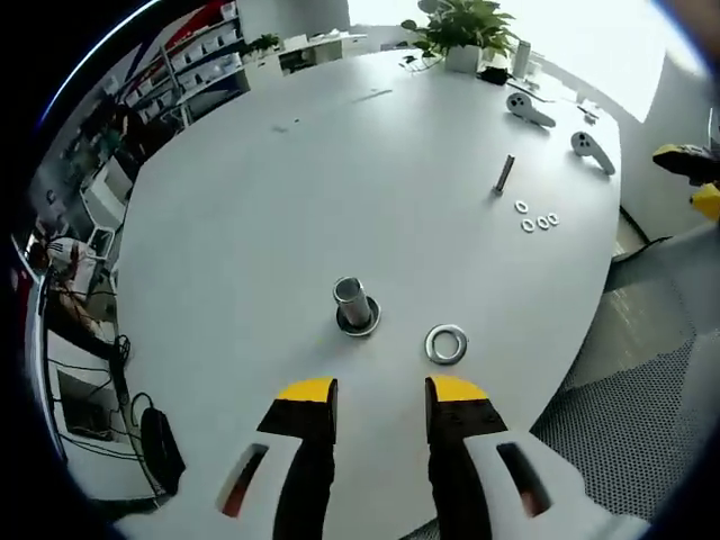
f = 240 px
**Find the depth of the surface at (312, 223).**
256 mm

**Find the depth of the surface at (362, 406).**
167 mm

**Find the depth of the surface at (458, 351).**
183 mm

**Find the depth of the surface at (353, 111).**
397 mm

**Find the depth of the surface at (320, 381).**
96 mm

